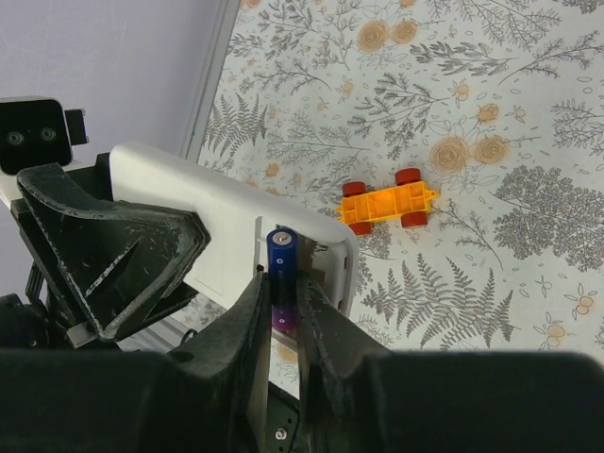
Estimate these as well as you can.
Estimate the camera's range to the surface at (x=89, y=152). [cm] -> Estimated at 60.7 centimeters.
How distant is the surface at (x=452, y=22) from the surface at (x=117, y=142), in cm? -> That's roughly 50.2 centimeters.
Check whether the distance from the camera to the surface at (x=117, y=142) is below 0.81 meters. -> yes
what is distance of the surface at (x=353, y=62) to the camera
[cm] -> The surface at (x=353, y=62) sits about 51.5 centimeters away.
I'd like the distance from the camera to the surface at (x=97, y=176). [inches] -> 9.2 inches or so.
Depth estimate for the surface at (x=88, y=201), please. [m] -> It's roughly 0.196 meters from the lens.
